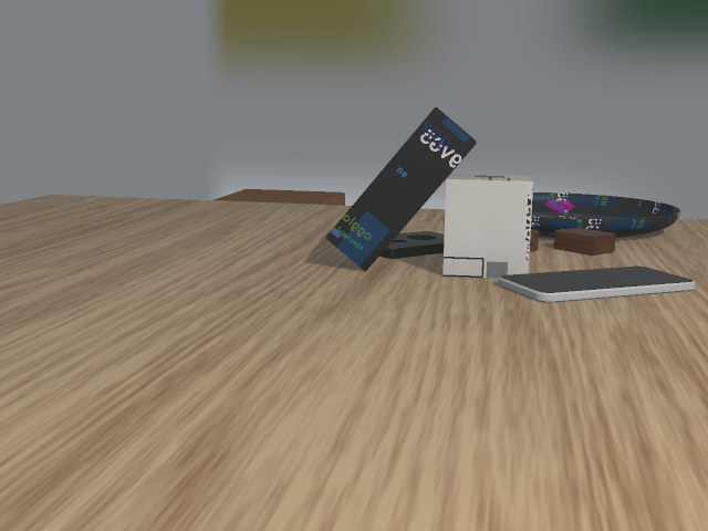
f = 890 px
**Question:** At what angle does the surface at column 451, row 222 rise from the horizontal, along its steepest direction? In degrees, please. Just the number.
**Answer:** 90

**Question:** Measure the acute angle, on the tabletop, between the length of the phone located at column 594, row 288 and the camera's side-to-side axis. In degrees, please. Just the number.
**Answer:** 22

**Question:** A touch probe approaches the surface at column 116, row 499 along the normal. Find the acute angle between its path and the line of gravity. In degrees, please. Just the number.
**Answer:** 0

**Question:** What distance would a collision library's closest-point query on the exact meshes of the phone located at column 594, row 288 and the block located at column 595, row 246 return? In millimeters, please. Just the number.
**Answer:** 96

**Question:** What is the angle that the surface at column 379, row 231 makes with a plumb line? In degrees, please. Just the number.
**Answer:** 0

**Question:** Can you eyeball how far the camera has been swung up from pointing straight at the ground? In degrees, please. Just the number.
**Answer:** 79

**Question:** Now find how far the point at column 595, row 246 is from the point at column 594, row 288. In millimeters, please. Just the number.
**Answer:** 208

